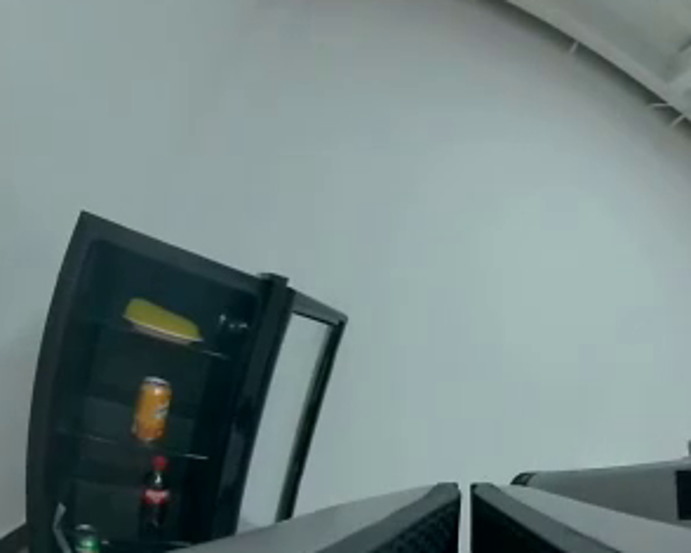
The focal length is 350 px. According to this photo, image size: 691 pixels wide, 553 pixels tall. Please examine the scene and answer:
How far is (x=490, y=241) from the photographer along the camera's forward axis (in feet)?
4.330

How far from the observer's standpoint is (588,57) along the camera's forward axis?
1.449 m

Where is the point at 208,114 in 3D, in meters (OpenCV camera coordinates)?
(-0.568, -0.635, 1.412)

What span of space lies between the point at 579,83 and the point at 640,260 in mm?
968

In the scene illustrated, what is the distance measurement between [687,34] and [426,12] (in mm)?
1365

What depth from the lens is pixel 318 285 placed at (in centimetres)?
131.9

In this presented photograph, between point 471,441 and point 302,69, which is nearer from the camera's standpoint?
point 471,441

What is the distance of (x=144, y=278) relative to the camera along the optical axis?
2.530ft

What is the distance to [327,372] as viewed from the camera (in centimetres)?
99.6

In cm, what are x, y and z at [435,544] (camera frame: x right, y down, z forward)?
(2.1, 7.7, 8.4)

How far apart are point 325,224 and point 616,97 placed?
64.79 inches

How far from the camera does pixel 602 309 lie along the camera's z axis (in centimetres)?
125.9

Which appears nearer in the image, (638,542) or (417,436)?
(638,542)

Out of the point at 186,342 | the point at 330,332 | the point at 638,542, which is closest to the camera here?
the point at 638,542

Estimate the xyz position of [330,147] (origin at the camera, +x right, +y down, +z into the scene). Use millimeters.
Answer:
(-73, -500, 1392)

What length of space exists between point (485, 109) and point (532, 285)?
80.9cm

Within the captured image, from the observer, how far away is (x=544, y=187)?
134.6cm

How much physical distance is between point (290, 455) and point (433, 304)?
0.715 m

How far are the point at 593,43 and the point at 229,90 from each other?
174.5cm

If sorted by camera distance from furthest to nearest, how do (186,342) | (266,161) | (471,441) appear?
(266,161)
(471,441)
(186,342)

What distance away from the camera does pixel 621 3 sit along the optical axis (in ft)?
3.912

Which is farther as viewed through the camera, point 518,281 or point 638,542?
point 518,281

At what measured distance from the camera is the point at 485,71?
1.435 metres
